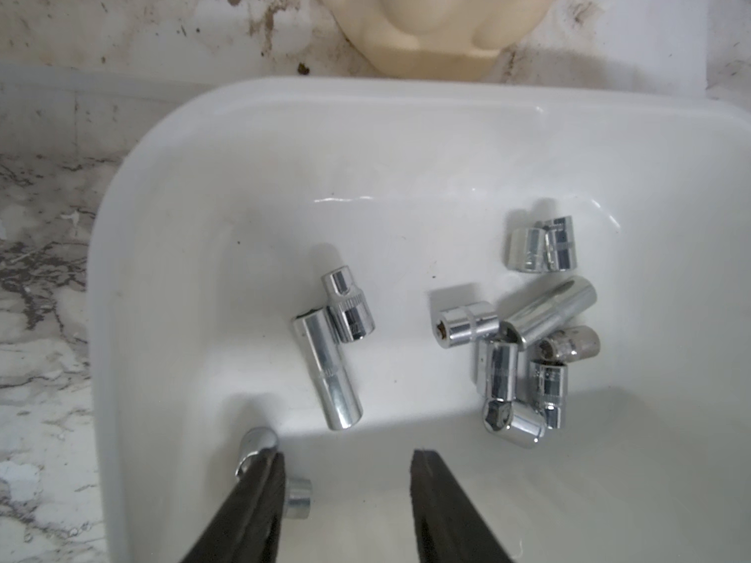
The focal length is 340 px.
(1) In the real world, how wide is the matt silver socket @ x=353, y=320 in mm? Number only.
Solution: 17
(2) For this image, determine the depth of the long chromed steel socket @ x=313, y=328. Measure in mm. Number only.
Solution: 142
